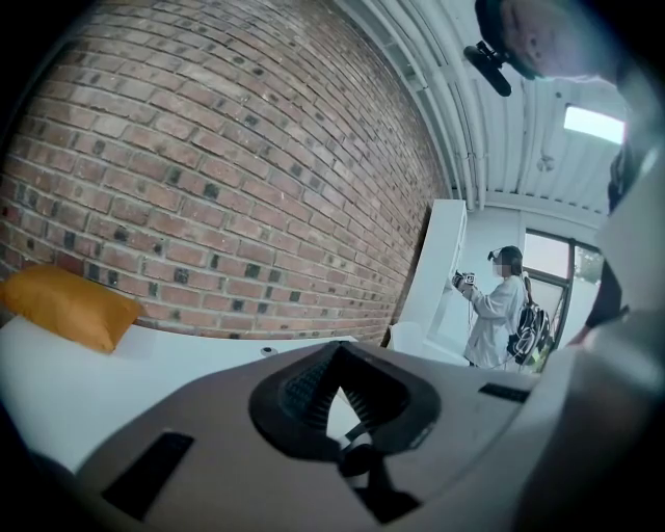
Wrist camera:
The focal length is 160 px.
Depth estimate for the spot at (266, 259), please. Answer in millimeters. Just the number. 468
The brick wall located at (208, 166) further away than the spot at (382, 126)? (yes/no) No.
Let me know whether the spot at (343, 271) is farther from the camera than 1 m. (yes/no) No.
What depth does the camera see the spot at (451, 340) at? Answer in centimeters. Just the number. 147.1
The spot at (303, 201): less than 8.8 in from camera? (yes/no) No.
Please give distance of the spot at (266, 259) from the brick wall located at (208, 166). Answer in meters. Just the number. 0.310
